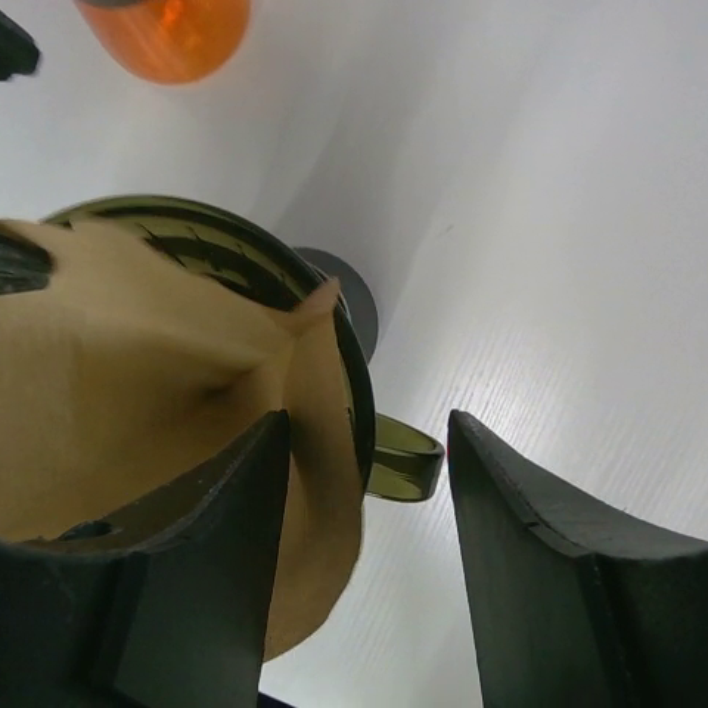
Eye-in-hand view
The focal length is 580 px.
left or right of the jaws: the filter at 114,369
Left.
